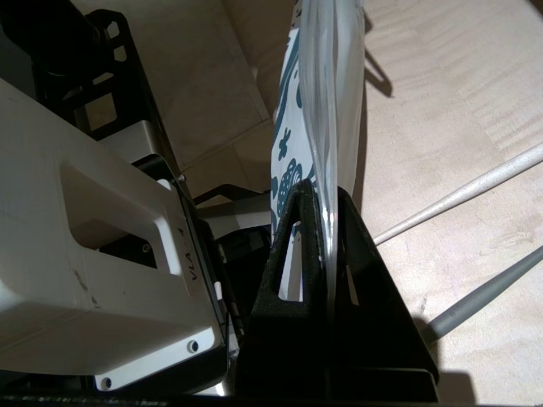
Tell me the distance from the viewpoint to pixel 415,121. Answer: It's about 0.262 metres away.
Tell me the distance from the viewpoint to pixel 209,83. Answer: It's about 1.318 metres away.
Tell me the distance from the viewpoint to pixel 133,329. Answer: It's about 0.271 metres away.
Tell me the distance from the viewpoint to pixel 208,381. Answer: It's about 0.351 metres away.
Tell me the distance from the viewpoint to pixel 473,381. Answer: It's about 0.206 metres away.
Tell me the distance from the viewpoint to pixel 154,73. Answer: It's about 1.426 metres away.
